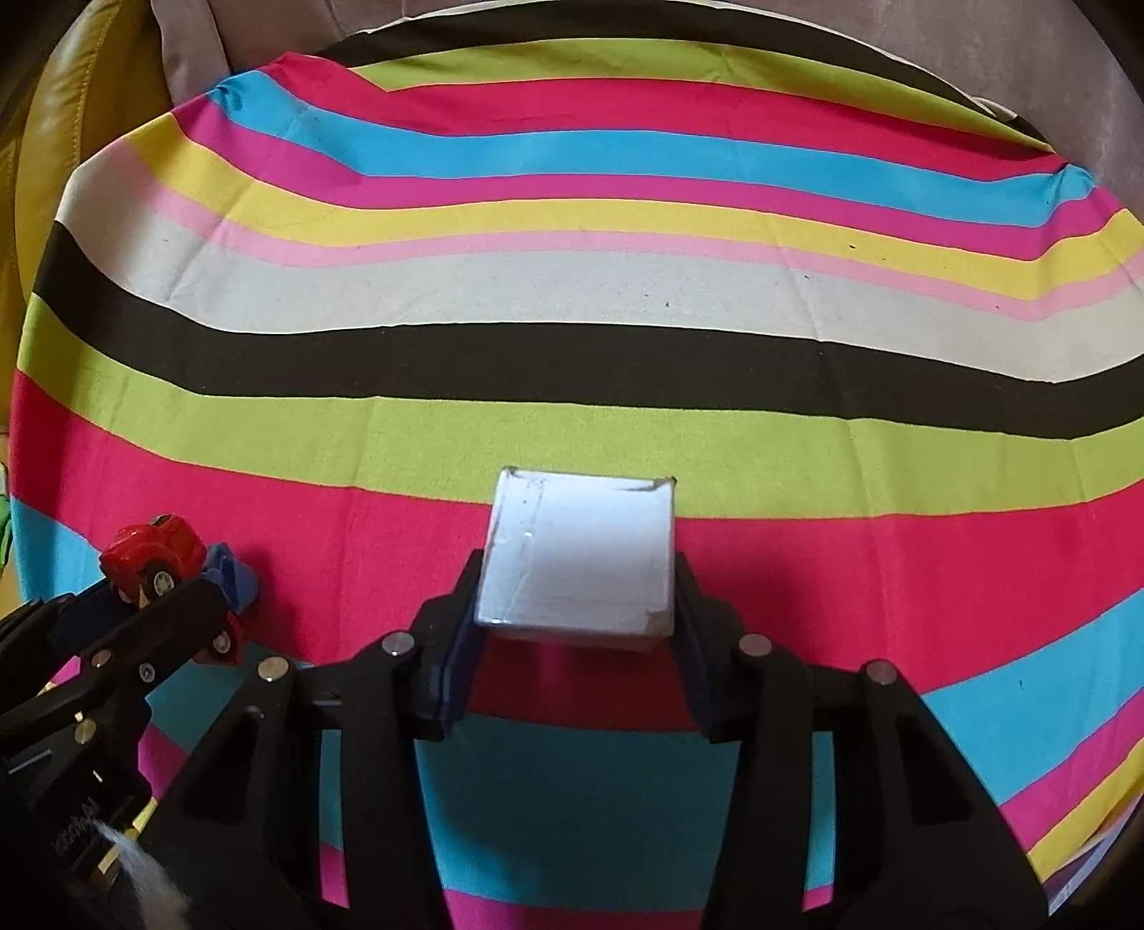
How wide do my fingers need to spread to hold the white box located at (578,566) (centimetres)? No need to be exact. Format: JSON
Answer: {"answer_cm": 4}
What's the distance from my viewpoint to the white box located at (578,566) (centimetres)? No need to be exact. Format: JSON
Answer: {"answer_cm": 10}
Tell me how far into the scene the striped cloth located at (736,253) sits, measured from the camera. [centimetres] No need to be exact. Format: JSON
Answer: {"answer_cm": 21}
